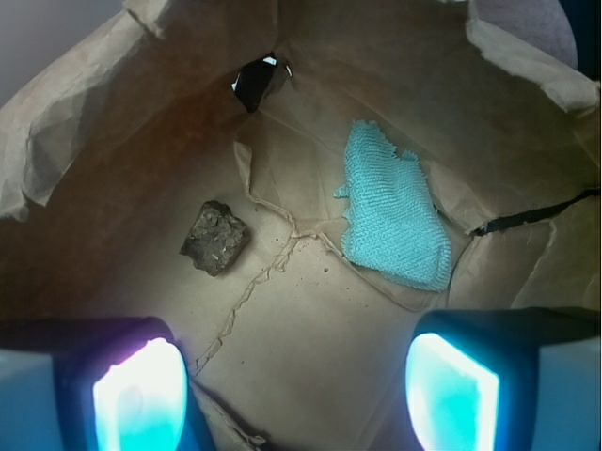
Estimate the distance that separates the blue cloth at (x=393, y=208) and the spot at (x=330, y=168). Roughly 5.4 cm in a straight line.
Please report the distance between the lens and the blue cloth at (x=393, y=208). 16.3 cm from the camera.
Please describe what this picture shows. The picture shows the creased, torn interior of what appears to be a brown paper bag, containing a light blue textured cloth and a rough brown lump, with two brightly lit gripper fingers at the lower edge.
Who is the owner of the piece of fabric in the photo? The photo does not indicate who owns the piece of fabric.
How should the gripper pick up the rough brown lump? It should close gently around the sides of the lump, as its rough surface may crumble under excessive force.
